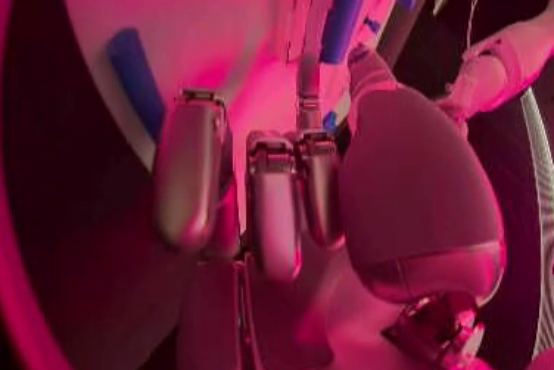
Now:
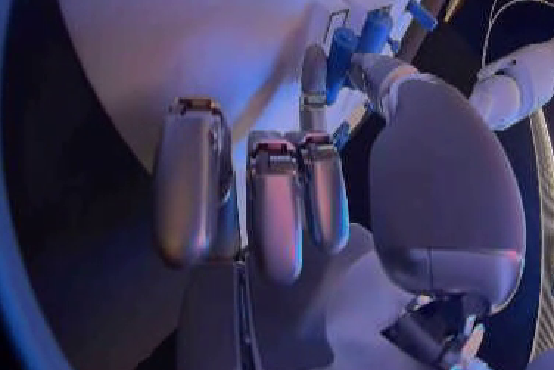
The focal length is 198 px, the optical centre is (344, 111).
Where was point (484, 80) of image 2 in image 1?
[468, 61]
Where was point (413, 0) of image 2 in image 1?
out of view
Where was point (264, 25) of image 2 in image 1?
out of view
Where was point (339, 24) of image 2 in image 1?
out of view
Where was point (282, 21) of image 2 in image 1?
out of view
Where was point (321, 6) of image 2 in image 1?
out of view
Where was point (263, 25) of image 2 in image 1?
out of view
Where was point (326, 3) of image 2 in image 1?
out of view
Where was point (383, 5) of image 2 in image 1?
out of view
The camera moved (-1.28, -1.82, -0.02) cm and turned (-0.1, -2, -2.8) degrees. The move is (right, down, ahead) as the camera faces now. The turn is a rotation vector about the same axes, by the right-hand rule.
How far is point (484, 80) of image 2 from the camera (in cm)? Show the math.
Match in image 1: (468, 61)
Lens distortion: too large to triangulate
Depth ≈ 33.6 cm
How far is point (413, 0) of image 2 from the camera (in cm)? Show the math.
Match in image 1: out of view, so can't triangulate
Depth ≈ 22.5 cm
